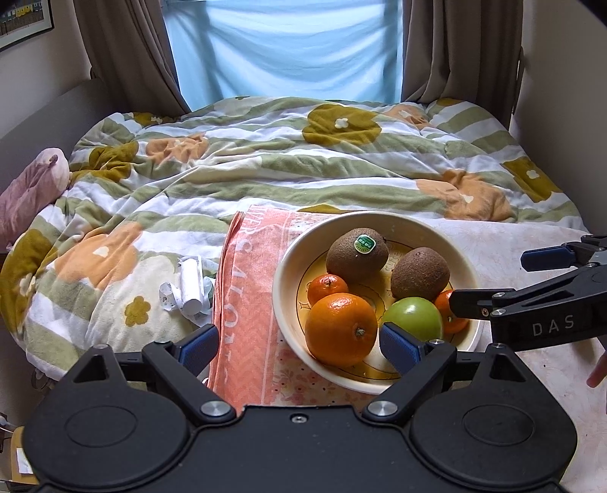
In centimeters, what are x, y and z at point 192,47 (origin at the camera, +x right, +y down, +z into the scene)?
(-55.2, -110.6, 106.2)

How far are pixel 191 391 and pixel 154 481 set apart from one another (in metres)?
0.033

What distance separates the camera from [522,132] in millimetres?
954

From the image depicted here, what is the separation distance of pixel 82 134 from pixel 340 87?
1256mm

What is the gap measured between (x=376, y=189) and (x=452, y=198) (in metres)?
0.200

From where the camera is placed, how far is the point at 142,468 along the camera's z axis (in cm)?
3.5

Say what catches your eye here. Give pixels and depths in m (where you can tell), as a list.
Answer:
- green sticker (365, 243): 0.261 m
- flowered duvet (266, 159): 0.752 m
- cream bowl (280, 280): 0.254 m
- orange towel (247, 288): 0.291 m
- green apple (414, 317): 0.197 m
- pink plush toy (34, 186)

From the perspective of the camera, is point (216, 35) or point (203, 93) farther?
point (203, 93)

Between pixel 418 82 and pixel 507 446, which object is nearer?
pixel 507 446

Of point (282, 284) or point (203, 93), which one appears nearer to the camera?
point (282, 284)

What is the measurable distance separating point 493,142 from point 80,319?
1384 millimetres

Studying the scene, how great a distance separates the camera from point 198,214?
69.2 cm

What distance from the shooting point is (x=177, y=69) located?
113.6 cm

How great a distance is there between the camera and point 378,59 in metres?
1.105

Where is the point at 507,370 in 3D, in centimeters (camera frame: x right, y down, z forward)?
(7.1, 3.7, 7.2)

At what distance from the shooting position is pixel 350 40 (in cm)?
104.4

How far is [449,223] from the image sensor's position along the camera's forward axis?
340 millimetres

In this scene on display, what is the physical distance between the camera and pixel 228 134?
2.874 feet
